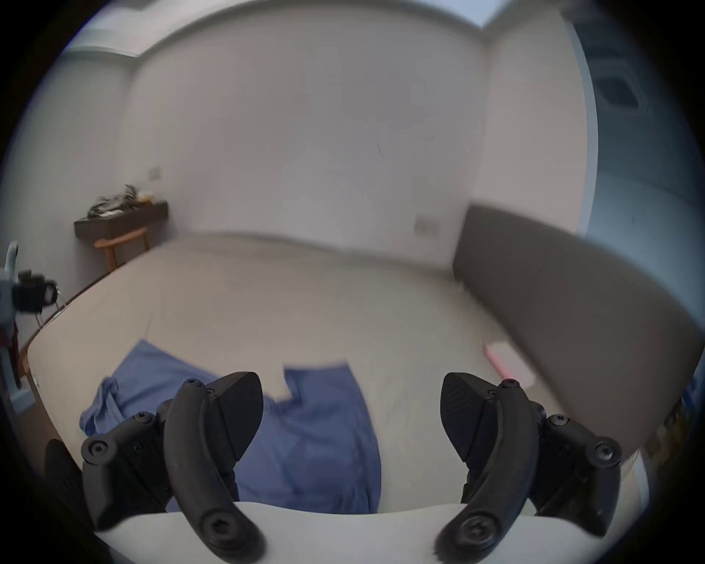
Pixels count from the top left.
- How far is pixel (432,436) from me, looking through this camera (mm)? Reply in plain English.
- Seen from the camera, pixel (432,436) lies at a depth of 369 mm.
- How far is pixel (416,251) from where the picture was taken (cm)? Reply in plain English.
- From the lens, pixel (416,251) is about 138.8 cm away.
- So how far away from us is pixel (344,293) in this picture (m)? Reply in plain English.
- Relative to the camera, pixel (344,293) sits at a depth of 0.880 m.
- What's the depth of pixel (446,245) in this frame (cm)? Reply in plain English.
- In camera coordinates, pixel (446,245) has a depth of 136.8 cm.
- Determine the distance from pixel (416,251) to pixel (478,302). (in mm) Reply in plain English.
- Pixel (478,302) lies at a distance from pixel (416,251) of about 558 mm.
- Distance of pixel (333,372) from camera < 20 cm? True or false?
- false
